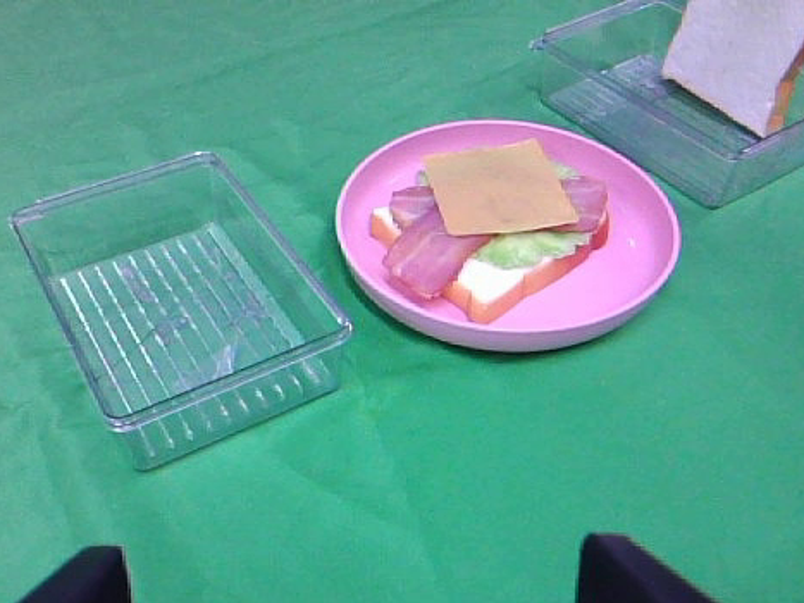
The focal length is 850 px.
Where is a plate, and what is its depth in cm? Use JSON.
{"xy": [624, 274], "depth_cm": 52.8}
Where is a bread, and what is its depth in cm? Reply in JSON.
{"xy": [739, 52], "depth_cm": 62.4}
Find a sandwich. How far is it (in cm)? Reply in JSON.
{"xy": [494, 223], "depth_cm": 52.1}
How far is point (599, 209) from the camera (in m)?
0.530
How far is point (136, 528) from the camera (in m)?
0.418
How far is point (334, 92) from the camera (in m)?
0.691
